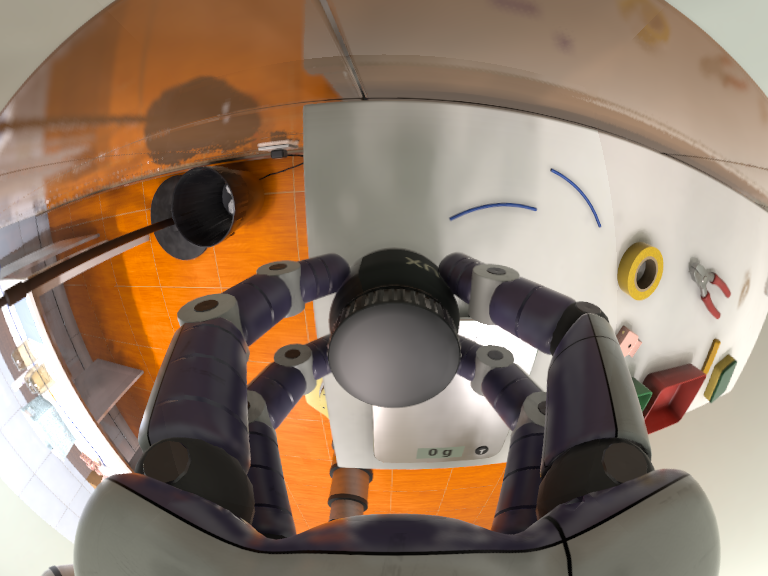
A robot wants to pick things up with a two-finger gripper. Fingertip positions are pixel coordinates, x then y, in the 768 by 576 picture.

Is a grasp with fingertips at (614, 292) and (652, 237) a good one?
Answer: Yes

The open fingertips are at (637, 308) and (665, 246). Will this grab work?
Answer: No

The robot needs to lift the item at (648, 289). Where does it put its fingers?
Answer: [[622, 302], [651, 235]]

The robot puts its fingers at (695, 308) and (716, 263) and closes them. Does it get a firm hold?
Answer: Yes

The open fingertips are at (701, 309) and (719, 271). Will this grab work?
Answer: Yes

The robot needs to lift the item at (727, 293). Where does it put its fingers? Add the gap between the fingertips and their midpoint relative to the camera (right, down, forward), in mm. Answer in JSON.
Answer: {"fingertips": [[697, 307], [716, 267]], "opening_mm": 70, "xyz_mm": [476, 0, 249]}

